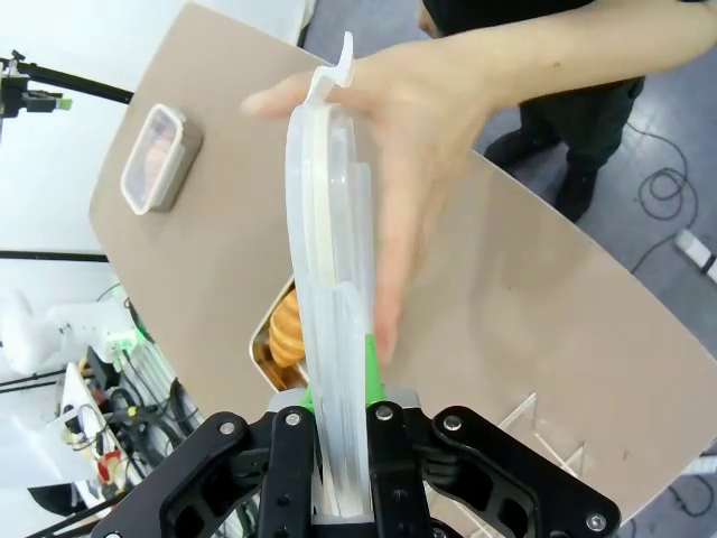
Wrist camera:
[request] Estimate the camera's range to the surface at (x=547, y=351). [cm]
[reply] 40.3 cm, roughly.
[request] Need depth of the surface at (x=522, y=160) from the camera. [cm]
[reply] The surface at (x=522, y=160) sits about 121.3 cm away.
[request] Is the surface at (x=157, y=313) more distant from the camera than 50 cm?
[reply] yes
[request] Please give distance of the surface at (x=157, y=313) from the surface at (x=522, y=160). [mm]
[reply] 1131 mm
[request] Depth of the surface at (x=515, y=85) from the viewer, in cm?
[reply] It's 21.3 cm away.
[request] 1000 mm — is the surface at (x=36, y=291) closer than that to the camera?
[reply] no
